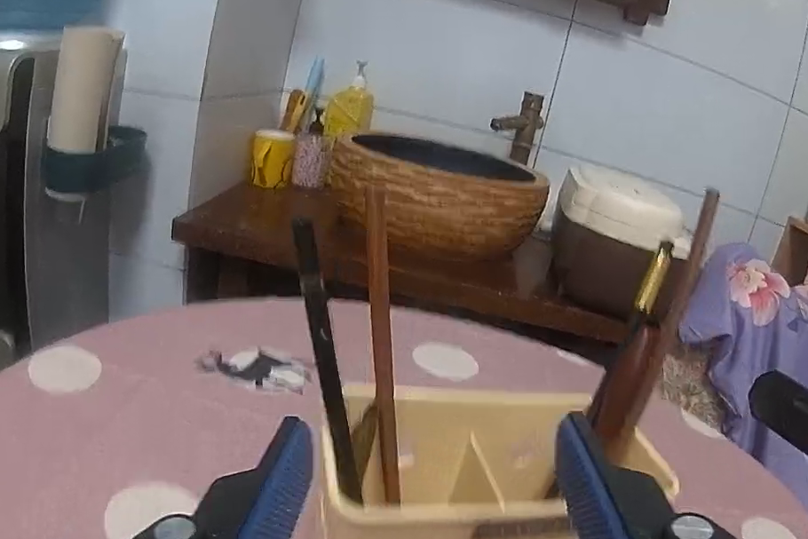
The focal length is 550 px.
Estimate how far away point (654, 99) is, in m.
1.115
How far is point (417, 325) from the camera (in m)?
0.637
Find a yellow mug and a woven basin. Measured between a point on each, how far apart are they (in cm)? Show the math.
Yellow mug: pixel (273, 147), depth ≈ 102.0 cm
Woven basin: pixel (450, 200), depth ≈ 78.6 cm
Offset in the image plane ≈ 37.3 cm
Depth offset = 102.0 − 78.6 = 23.4 cm
Distance = √(offset in the image plane² + depth offset²) = √(37.3² + 23.4²) = 44.0 cm
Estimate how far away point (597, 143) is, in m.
1.161
